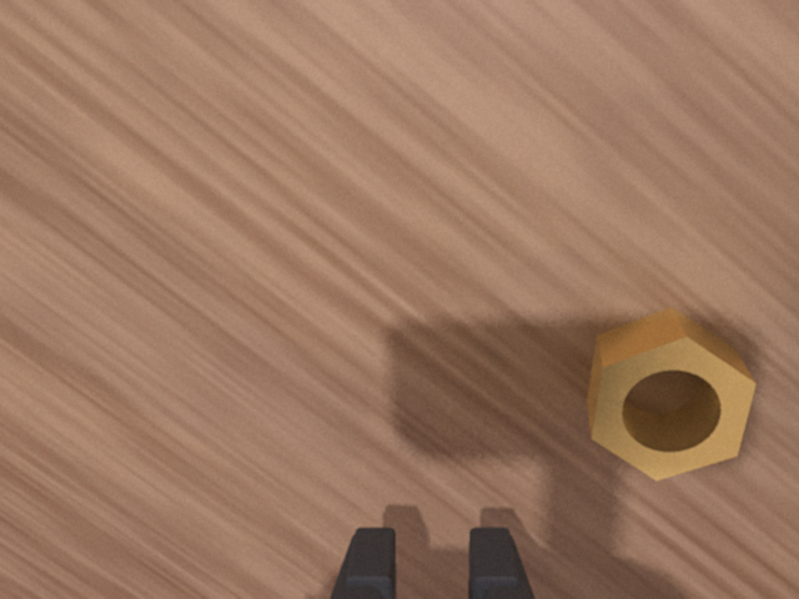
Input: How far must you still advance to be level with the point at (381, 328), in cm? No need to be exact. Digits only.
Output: 2
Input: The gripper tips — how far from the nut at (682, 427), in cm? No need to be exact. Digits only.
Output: 6
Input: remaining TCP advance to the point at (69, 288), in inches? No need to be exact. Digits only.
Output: 1
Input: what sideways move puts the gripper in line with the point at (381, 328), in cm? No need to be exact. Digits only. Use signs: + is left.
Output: 1
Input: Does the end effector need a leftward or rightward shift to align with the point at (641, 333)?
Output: right
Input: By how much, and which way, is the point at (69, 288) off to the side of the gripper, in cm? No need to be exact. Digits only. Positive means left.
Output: 8
